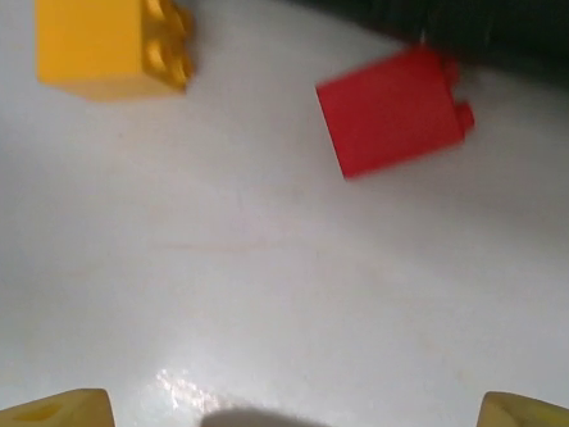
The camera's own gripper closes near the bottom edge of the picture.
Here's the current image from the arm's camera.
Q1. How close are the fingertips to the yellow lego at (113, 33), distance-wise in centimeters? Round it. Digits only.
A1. 13

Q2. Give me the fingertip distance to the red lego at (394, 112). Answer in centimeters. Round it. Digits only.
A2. 10

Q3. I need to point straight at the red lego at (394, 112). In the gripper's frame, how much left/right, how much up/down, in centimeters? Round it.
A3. right: 3, then up: 4

